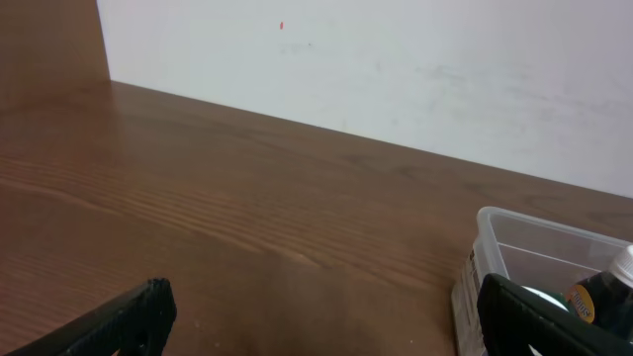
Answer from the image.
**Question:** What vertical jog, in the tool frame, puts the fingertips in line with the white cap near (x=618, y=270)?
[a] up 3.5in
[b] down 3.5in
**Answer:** [b] down 3.5in

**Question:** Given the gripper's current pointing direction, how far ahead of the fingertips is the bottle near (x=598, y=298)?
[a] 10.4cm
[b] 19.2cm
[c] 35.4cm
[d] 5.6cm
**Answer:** [a] 10.4cm

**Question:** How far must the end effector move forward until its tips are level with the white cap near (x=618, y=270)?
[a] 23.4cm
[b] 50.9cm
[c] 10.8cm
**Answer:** [c] 10.8cm

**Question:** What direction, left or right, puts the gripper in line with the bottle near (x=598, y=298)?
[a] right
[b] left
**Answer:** [a] right

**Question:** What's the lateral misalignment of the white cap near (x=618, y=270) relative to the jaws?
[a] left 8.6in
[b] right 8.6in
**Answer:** [b] right 8.6in

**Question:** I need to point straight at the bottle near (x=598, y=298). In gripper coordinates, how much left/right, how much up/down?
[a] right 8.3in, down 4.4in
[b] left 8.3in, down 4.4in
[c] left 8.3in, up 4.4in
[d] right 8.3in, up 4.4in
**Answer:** [a] right 8.3in, down 4.4in

